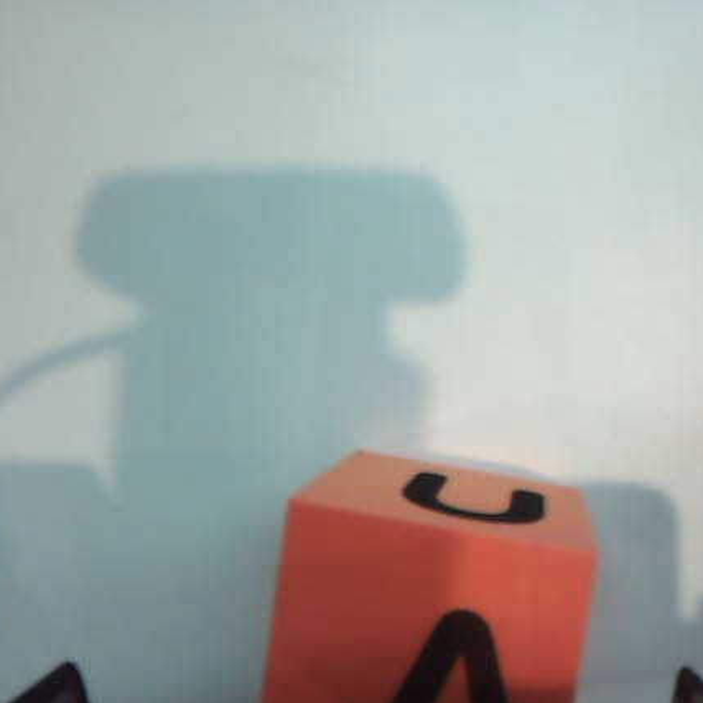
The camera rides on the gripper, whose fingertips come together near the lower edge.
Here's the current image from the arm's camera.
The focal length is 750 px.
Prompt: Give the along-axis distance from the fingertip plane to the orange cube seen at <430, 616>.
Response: Around 0.025m to go.

